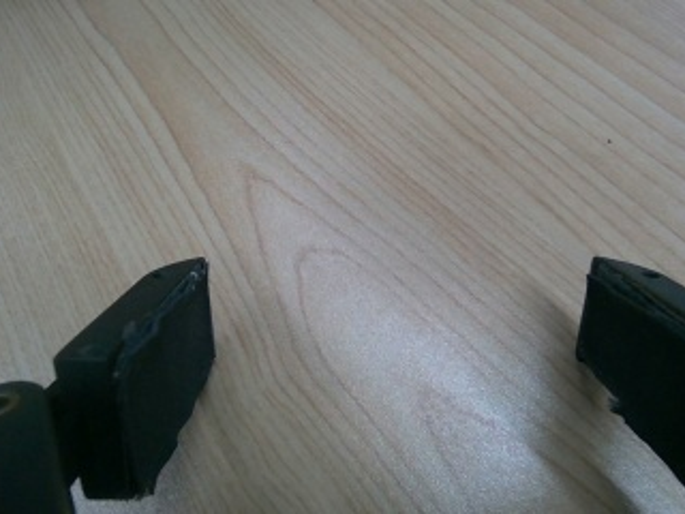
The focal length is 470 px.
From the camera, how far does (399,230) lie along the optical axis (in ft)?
0.39

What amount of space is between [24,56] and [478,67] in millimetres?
147

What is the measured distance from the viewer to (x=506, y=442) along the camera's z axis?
0.304 ft

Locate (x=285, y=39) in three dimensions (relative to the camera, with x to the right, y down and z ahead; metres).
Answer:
(-0.019, -0.072, 0.154)

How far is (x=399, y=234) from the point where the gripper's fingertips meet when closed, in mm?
15

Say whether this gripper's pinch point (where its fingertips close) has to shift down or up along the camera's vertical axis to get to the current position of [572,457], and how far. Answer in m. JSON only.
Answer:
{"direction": "down", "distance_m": 0.031}

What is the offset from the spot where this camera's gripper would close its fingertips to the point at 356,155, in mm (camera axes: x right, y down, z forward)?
(-8, -37, 18)

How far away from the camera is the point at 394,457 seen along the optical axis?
0.09 meters

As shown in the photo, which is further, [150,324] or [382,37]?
[382,37]

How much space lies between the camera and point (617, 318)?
0.08 metres

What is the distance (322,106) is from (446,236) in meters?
0.06

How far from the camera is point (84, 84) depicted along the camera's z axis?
147 millimetres

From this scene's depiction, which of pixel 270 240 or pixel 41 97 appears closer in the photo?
pixel 270 240

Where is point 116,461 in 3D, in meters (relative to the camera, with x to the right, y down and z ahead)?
(-0.030, 0.027, 0.062)

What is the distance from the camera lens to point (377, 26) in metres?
0.16

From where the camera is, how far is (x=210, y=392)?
10.0 cm

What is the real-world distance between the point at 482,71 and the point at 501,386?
98 mm

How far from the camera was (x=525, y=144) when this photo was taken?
12.9 cm

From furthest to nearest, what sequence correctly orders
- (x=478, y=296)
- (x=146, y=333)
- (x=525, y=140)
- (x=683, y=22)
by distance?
(x=683, y=22)
(x=525, y=140)
(x=478, y=296)
(x=146, y=333)

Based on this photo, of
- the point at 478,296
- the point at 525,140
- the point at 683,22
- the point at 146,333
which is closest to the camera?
the point at 146,333

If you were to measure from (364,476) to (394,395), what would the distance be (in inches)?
0.67

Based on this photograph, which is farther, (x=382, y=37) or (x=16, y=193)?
(x=382, y=37)

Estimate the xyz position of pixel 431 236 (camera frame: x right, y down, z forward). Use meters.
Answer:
(0.022, -0.005, 0.116)

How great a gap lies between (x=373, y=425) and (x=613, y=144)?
0.334ft

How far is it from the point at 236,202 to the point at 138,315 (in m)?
0.06

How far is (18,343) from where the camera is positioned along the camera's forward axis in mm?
107

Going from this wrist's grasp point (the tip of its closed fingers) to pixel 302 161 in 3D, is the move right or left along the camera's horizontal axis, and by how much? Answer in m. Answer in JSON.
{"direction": "left", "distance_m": 0.023}
